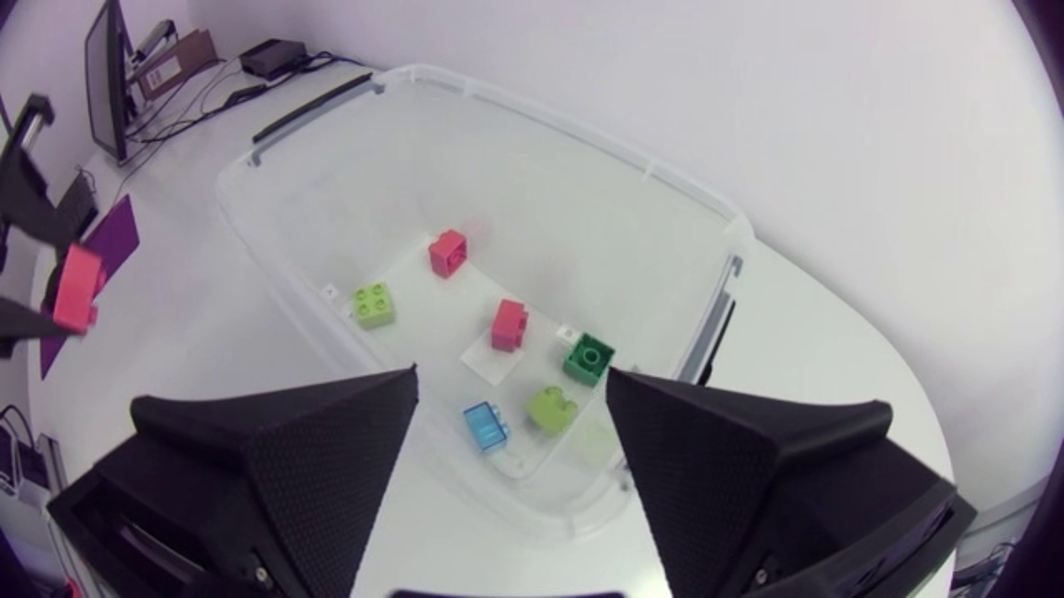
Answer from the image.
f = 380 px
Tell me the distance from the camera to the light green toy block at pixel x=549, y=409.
Looks like 25.4 cm.
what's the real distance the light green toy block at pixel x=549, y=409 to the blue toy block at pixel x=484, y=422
Looks like 4.6 cm.
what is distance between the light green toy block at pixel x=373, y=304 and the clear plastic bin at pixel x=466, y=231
Around 10.7 cm.
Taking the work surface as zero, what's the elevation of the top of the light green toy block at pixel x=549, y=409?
Its top is 3.9 cm up.
